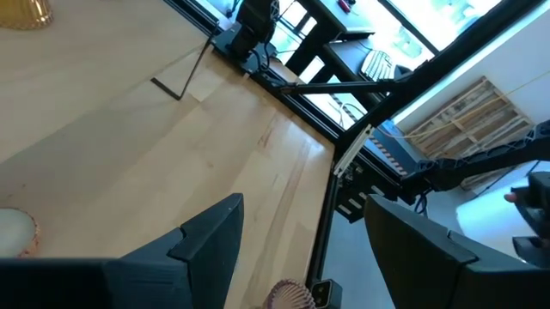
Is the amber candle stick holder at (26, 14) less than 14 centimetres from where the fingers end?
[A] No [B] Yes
[A] No

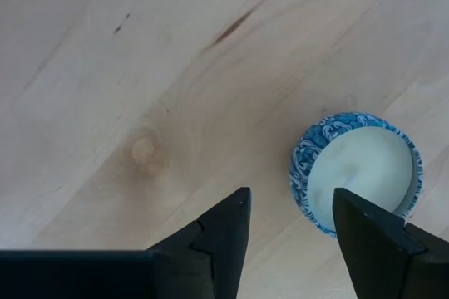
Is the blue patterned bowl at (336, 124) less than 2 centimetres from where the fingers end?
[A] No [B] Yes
[A] No

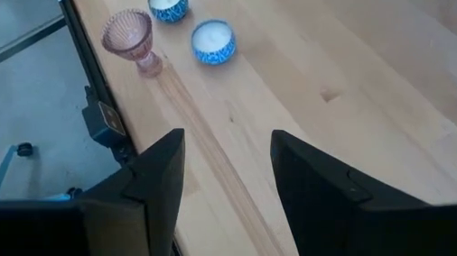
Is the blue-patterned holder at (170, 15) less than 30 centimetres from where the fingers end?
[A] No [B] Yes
[A] No

